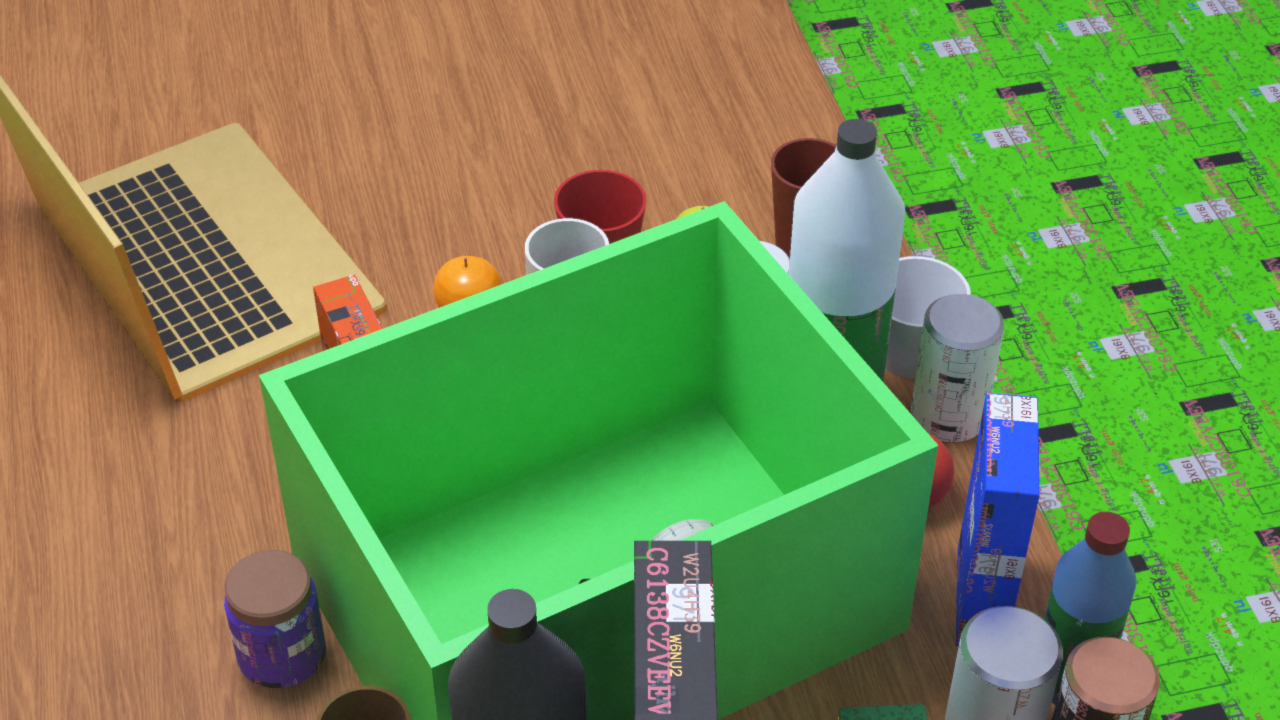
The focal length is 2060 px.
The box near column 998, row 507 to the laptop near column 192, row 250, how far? Roughly 0.82 metres.
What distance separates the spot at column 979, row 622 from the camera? Roughly 1.51 metres.
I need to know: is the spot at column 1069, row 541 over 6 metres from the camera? No.
